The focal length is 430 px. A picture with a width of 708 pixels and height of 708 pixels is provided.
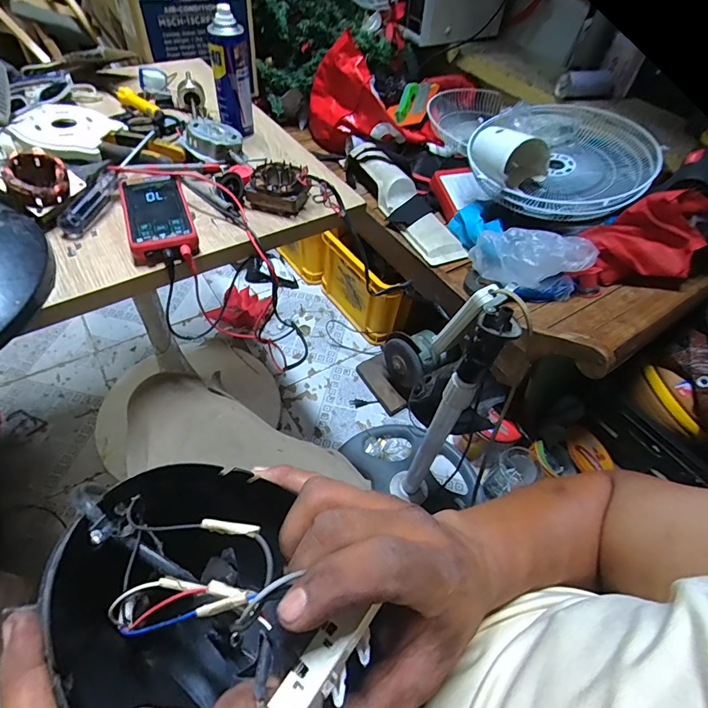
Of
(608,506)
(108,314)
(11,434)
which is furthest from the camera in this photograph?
(108,314)

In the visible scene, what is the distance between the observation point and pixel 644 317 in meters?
0.86

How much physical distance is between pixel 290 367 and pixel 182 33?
887mm

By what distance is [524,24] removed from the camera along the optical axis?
1.42m

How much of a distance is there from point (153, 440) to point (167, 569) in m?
0.39

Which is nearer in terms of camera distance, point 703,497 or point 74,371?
point 703,497

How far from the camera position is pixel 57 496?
1055 mm

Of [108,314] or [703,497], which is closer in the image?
[703,497]

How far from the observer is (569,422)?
112.5 centimetres

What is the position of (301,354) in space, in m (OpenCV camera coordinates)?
(-0.167, 0.003, 1.358)

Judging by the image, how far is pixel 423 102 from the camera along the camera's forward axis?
1295 millimetres

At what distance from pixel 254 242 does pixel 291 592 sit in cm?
44.6

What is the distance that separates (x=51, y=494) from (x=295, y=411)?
24.83 inches

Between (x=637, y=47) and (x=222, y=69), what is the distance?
1.21 metres

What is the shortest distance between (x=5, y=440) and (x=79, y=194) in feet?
3.03

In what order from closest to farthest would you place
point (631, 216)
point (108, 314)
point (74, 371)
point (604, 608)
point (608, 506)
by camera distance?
point (604, 608)
point (608, 506)
point (631, 216)
point (74, 371)
point (108, 314)

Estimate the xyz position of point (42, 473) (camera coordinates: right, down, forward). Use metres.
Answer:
(-0.791, 0.302, 1.087)

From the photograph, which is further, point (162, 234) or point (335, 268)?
point (335, 268)

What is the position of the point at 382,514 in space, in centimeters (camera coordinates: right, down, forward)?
(1.4, 8.1, 21.6)

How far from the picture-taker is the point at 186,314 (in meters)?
1.46

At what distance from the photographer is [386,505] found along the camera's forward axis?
0.747ft

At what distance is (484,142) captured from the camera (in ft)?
3.26

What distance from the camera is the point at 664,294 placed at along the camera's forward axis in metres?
0.92
